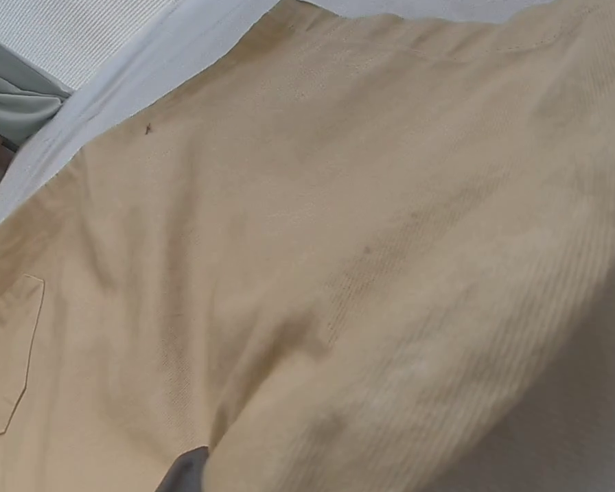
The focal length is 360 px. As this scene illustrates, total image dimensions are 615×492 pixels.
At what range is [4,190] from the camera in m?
0.704

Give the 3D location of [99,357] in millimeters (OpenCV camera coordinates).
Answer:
(-81, 45, 121)

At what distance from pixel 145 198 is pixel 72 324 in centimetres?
7.2

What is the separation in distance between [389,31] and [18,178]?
871mm

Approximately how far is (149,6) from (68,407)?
122.3cm

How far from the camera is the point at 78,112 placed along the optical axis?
24.00 inches

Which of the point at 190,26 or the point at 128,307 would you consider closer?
the point at 128,307

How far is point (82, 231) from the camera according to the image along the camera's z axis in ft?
0.598

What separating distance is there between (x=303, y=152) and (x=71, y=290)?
0.135 m

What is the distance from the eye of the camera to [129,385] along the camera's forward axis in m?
0.105

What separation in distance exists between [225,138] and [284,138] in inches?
1.44

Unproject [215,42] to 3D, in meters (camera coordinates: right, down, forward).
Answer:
(-0.082, -0.204, 0.321)

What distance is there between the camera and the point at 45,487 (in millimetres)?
93

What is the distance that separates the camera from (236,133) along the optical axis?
161 mm

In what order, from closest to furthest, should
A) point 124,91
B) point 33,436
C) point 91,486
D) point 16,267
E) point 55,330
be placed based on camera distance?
point 91,486, point 33,436, point 55,330, point 16,267, point 124,91

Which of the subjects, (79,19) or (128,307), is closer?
(128,307)

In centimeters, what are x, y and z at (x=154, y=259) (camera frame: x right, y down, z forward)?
(-6.0, 0.5, 13.1)

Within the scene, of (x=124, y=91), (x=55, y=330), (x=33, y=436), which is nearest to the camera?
(x=33, y=436)

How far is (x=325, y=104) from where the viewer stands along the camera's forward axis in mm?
140

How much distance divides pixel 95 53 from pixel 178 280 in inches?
49.13

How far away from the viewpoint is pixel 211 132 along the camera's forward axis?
6.76 inches

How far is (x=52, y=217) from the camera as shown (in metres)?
0.199

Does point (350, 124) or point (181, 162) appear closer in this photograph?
point (350, 124)
